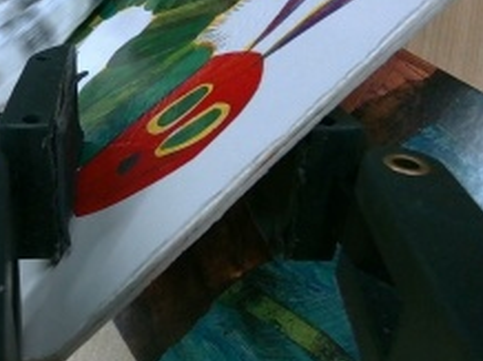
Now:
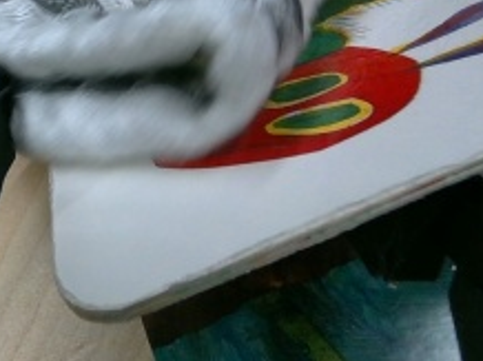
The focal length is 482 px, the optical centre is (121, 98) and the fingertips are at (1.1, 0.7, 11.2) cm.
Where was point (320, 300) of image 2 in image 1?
[277, 276]
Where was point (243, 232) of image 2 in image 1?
[137, 252]
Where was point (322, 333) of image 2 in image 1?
[287, 306]
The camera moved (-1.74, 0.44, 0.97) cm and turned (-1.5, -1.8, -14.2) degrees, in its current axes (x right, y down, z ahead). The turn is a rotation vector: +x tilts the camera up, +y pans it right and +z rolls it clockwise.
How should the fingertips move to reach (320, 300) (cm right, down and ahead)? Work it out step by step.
Match in image 1: (277, 276)
Lens distortion: small
Without the rotation = (277, 276) rotated by (1.5, 1.8, 14.2) degrees = (245, 298)
Shift in x = 245 - 320 = -75 px
Pixels from centre = 245 - 121 = 124 px
Depth = (focal length * move right - pixels from centre * move ahead) / shift = (482 * (-1.74) - 124 * 0.97) / (-75) = (-838.68 - 120.28) / (-75) = -958.96 / (-75) = 12.8 cm
Right of the camera = (x - centre x) * depth / focal length = (320 - 121) * 12.8 / 482 = 5.3 cm
Down from the camera = (y - centre y) * depth / focal length = (300 - 98) * 12.8 / 482 = 5.4 cm
From the fingertips = (right, down, depth) - fingertips = (5.3, 5.4, 12.8) - (1.1, 0.7, 11.2) = (4.2, 4.7, 1.6) cm
Between the fingers? no
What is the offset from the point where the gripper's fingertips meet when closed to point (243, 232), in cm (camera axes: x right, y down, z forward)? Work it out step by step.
Match in image 1: (137, 252)
Lens distortion: small
Without the rotation = (137, 252) rotated by (1.5, 1.8, 14.2) degrees = (115, 239)
Shift in x = 115 - 243 = -128 px
Pixels from centre = 115 - 121 = -6 px
Depth = (focal length * move right - pixels from centre * move ahead) / shift = (482 * (-1.74) - (-6) * 0.97) / (-128) = (-838.68 - (-5.82)) / (-128) = -832.86 / (-128) = 6.5 cm
Right of the camera = (x - centre x) * depth / focal length = (243 - 121) * 6.5 / 482 = 1.6 cm
Down from the camera = (y - centre y) * depth / focal length = (232 - 98) * 6.5 / 482 = 1.8 cm
From the fingertips = (right, down, depth) - fingertips = (1.6, 1.8, 6.5) - (1.1, 0.7, 11.2) = (0.5, 1.1, -4.7) cm
Between the fingers? maybe
